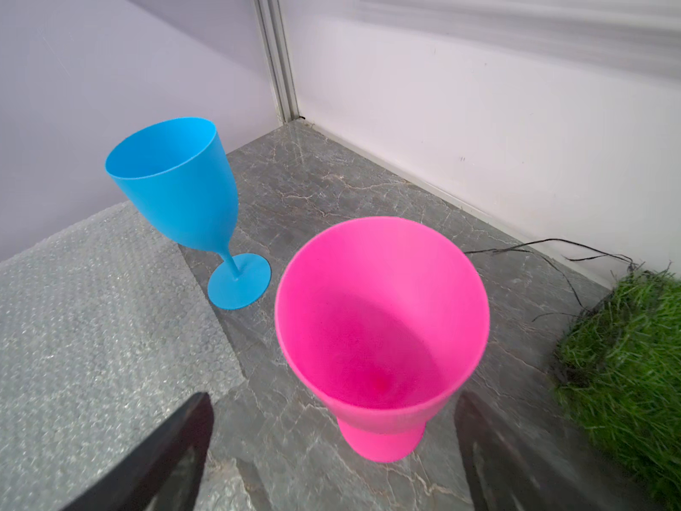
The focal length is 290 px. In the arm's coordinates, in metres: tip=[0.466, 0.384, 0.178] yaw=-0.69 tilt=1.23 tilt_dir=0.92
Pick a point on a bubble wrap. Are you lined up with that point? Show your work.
Bubble wrap: at (69, 345)
Going straight down, the gripper lands at: (333, 412)
Offset right in the image ≈ -0.300 m
Offset up in the image ≈ 0.111 m
Image right, in the arm's axes = (cos(yaw), sin(yaw)) = (cos(-0.69), sin(-0.69)) = (0.771, -0.637)
Image up, in the arm's axes = (-sin(yaw), cos(yaw)) = (0.637, 0.771)
Move = offset right × image right + offset up × image up = -0.300 × (0.771, -0.637) + 0.111 × (0.637, 0.771) = (-0.161, 0.277) m
Goal = tip + move = (0.466, 0.384) + (-0.161, 0.277) = (0.305, 0.661) m
Length of the move = √((-0.161)² + 0.277²) = 0.320 m
Lined up (within 0.02 m)? 0.320 ≥ 0.02, so no
